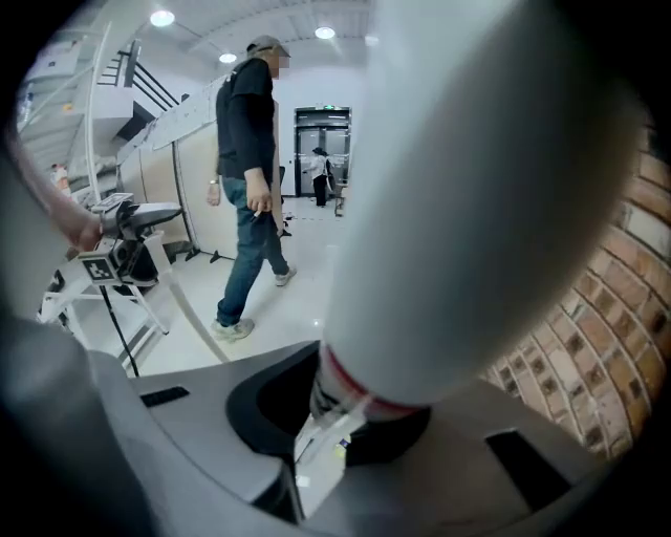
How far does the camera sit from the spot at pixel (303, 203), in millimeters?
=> approximately 4298 mm
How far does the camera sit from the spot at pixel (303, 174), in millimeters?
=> approximately 4948 mm
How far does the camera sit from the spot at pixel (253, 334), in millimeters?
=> approximately 888 mm
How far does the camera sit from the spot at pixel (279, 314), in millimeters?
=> approximately 1041 mm
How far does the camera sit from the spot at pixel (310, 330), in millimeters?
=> approximately 943 mm
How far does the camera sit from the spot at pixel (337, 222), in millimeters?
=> approximately 2869 mm
